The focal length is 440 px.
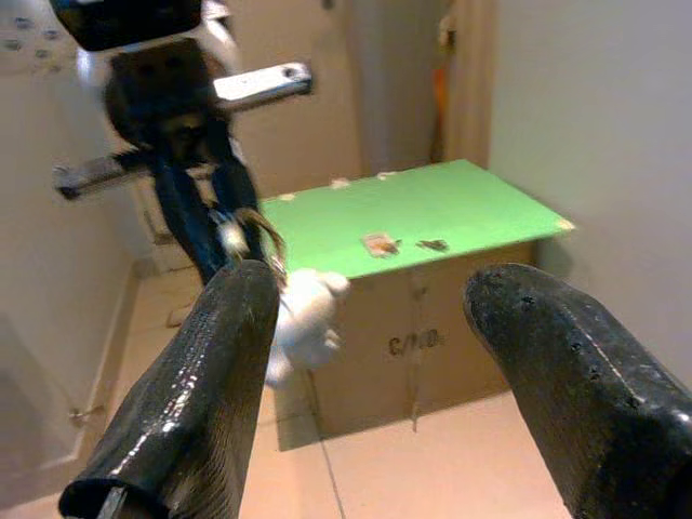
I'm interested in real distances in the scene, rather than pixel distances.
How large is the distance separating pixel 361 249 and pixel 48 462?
2.809ft

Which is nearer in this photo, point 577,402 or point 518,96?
point 577,402

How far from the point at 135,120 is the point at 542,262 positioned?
2.863 feet

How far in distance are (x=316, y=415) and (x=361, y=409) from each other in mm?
104

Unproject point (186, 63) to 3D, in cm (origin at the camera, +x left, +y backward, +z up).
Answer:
(6.2, -16.6, 7.2)

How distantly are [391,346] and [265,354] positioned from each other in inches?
33.20

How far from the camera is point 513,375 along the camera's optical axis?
0.278ft

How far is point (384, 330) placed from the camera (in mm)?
884

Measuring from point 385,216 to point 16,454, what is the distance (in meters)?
0.923

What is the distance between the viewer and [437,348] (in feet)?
3.019

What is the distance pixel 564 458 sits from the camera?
0.069 m

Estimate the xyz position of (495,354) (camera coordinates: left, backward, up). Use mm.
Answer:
(-32, -92, -22)

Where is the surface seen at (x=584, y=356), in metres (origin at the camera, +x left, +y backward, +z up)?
(-0.036, -0.065, -0.016)

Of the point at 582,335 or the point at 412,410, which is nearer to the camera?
the point at 582,335

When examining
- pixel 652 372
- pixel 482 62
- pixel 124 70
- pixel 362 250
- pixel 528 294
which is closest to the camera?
pixel 652 372

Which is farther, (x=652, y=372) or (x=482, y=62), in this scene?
(x=482, y=62)

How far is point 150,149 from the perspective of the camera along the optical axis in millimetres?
181

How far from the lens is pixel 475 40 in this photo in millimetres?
1121

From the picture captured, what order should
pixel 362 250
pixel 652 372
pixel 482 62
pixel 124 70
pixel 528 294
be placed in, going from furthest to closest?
pixel 482 62 > pixel 362 250 > pixel 124 70 > pixel 528 294 > pixel 652 372

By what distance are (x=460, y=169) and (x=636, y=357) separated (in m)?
1.021

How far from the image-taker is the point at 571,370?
0.066 meters

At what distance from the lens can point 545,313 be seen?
75 millimetres

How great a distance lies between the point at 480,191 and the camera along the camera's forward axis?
92.4cm
